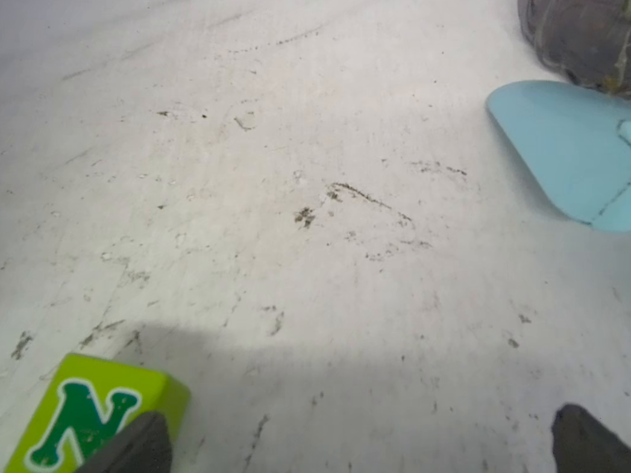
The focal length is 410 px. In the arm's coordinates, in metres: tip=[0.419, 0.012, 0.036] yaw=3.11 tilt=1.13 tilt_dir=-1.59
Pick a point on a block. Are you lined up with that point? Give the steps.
Block: at (99, 394)
Where the gripper would land if lowered straight down: (357, 447)
Error right in the picture ~ -0.065 m
Error up in the picture ~ 0.007 m
Picture right, in the arm's axes = (cos(yaw), sin(yaw)) = (cos(3.11), sin(3.11)) = (-1.000, 0.032)
Picture up, in the arm's axes = (-sin(yaw), cos(yaw)) = (-0.032, -1.000)
Move = error right * picture right + error up * picture up = -0.065 * (-1.000, 0.032) + 0.007 * (-0.032, -1.000) = (0.065, -0.009) m
New position = tip + move = (0.419, 0.012) + (0.065, -0.009) = (0.484, 0.003) m
Length of the move = sqrt(0.065**2 + (-0.009)**2) = 0.066 m
Lined up (within 0.02 m)? 0.066 >= 0.02, so no
